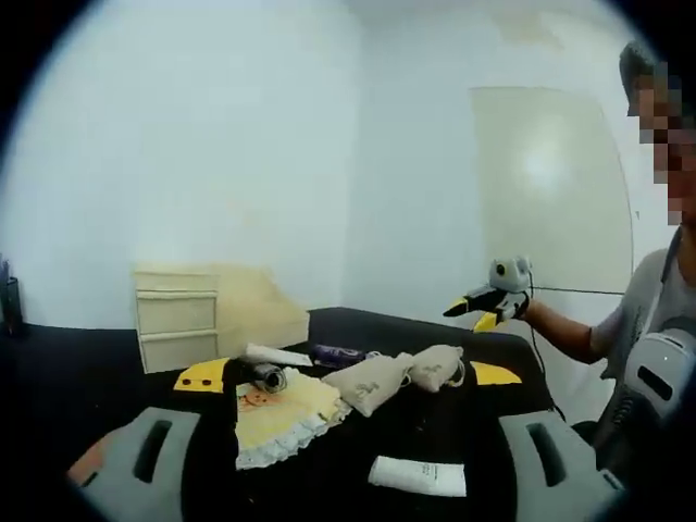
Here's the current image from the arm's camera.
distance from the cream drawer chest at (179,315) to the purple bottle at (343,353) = 26.4 centimetres.
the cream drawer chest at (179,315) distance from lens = 25.1 centimetres.
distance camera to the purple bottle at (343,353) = 36.1 centimetres.
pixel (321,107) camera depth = 74.0 centimetres.
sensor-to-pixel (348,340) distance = 51.2 centimetres.
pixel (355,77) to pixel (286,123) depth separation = 25.4 centimetres.
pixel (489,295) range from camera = 38.6 centimetres.
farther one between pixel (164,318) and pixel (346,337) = Pixel (346,337).
